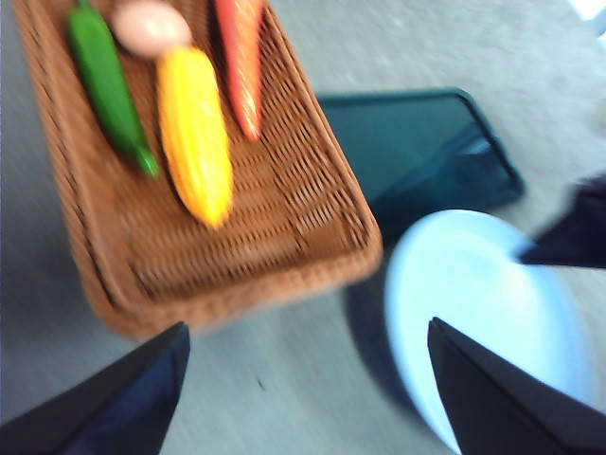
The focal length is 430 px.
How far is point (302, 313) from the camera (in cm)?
33.9
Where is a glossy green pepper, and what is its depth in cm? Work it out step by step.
Position in the image: (109, 85)
Edges: (89, 98), (127, 84)
Apparent size = sqrt((127 - 89)**2 + (98 - 84)**2) = 40 px
Real size ~ 2.9 cm
Distance = focal length * real size / apparent size = 430 * 2.9 / 40 = 31.2 cm
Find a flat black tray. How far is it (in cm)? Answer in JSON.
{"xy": [417, 153], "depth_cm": 47.4}
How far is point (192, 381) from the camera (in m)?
0.285
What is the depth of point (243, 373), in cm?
30.1
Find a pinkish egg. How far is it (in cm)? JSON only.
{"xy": [152, 25], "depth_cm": 33.7}
